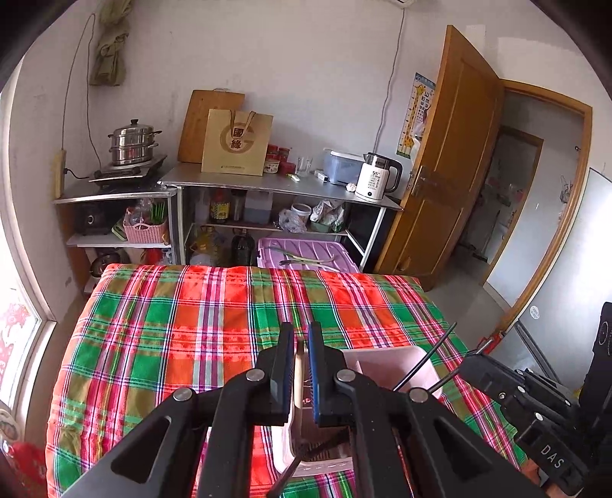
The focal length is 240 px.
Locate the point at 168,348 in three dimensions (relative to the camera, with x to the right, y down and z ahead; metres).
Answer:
(-0.199, 0.118, 0.294)

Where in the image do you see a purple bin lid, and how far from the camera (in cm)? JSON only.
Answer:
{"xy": [306, 253], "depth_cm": 133.4}

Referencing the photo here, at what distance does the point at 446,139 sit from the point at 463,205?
59.8cm

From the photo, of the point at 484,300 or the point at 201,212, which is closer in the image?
the point at 201,212

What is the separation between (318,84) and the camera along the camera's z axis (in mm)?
1074

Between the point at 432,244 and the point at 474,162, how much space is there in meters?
0.695

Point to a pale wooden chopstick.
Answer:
(299,368)

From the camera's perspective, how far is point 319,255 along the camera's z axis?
1342 mm

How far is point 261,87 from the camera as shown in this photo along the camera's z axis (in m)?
1.026

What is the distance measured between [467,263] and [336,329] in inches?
128.11

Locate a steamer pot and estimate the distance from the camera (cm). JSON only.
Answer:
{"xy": [134, 144], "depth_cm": 77.0}

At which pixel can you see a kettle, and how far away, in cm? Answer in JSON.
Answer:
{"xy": [377, 176], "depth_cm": 104.3}

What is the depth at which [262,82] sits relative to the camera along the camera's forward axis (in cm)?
101.0

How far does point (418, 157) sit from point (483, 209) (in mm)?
2701

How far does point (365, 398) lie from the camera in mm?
66

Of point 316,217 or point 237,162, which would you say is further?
point 316,217

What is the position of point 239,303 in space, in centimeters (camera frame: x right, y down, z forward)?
(-11.3, 6.3, 40.5)

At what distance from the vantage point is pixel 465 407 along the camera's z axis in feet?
0.945

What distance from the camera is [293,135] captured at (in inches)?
48.85

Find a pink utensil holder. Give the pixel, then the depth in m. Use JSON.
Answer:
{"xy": [386, 362], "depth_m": 0.219}

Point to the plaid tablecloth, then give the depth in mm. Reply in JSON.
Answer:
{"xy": [191, 326], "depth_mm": 339}

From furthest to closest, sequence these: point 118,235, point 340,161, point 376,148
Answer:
point 376,148, point 340,161, point 118,235

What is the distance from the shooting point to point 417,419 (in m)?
0.054
